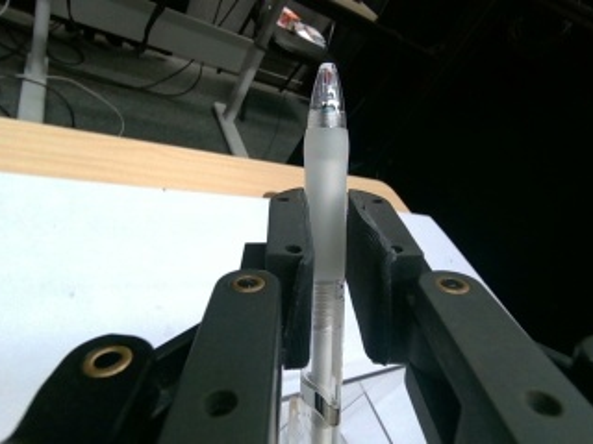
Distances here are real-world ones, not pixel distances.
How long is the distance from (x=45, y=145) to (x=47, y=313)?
0.639ft

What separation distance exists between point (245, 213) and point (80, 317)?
0.591 ft

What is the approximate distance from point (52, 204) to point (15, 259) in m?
0.06

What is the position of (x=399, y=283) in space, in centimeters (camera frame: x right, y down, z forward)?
(2.1, 1.3, 8.1)

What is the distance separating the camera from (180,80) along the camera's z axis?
78.30 inches

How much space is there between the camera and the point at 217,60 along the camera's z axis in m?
1.68

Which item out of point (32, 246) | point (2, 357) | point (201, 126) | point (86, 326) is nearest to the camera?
point (2, 357)

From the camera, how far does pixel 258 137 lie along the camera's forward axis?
1.90m

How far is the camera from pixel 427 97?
47.35 inches

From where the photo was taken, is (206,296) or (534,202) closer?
(206,296)

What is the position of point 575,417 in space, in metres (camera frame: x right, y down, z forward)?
(0.033, 0.023, 0.047)

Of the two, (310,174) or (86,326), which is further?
(86,326)

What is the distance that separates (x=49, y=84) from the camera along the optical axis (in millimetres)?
1490

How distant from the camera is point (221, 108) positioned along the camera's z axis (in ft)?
6.24

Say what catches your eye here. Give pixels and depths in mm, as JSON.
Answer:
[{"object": "frosted pen", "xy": [325, 213], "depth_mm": 102}]

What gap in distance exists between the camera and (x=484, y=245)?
1113 mm

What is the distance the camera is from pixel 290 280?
0.08m

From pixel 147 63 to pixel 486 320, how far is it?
7.141 feet
